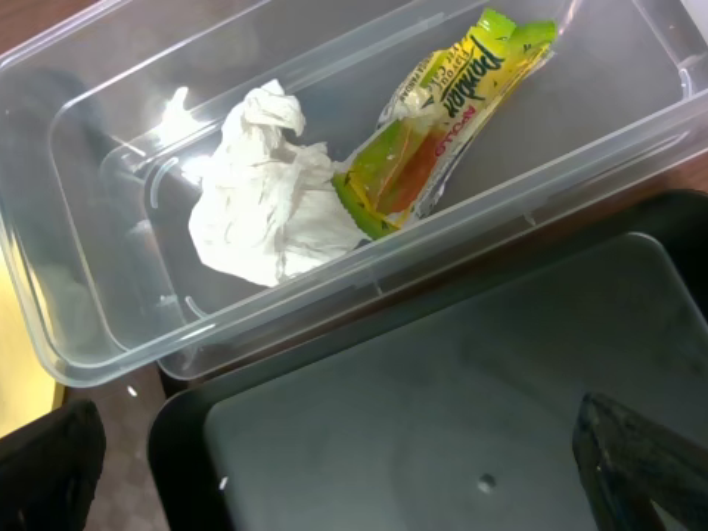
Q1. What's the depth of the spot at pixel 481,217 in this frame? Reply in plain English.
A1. The camera sees the spot at pixel 481,217 at a depth of 0.177 m.

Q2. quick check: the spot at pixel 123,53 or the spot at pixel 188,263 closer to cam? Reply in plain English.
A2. Looking at the spot at pixel 123,53 and the spot at pixel 188,263, the camera sits closer to the spot at pixel 123,53.

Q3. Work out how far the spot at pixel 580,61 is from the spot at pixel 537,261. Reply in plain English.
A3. The spot at pixel 537,261 lies at a distance from the spot at pixel 580,61 of about 0.112 m.

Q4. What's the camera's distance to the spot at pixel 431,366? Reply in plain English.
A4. The spot at pixel 431,366 lies at roughly 0.240 m from the camera.

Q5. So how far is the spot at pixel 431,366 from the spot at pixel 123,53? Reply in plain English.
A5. The spot at pixel 123,53 lies at a distance from the spot at pixel 431,366 of about 0.199 m.

